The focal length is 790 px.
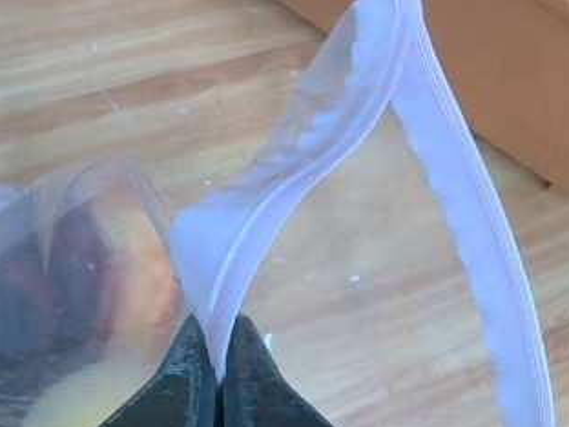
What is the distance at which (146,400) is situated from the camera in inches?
3.92

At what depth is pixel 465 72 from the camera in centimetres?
39.1

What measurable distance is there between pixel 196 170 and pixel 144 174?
0.092 feet

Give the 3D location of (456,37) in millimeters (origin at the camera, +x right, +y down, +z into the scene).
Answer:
(77, -80, 367)

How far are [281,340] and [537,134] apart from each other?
16.8 centimetres

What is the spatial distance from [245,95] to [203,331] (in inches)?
12.39

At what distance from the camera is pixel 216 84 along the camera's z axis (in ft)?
1.405

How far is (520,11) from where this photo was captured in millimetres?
329

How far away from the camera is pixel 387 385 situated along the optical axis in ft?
1.421

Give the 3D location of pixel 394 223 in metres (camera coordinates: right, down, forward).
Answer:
(0.061, 0.006, 0.452)

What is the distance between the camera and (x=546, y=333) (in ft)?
1.559

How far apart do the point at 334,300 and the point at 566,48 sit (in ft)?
0.569

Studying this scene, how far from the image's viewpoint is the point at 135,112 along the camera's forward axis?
1.344 feet

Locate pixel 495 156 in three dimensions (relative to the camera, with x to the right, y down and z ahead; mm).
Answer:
(125, -34, 482)

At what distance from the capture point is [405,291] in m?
0.447

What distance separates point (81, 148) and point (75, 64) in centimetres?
4.5

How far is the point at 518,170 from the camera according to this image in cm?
48.8
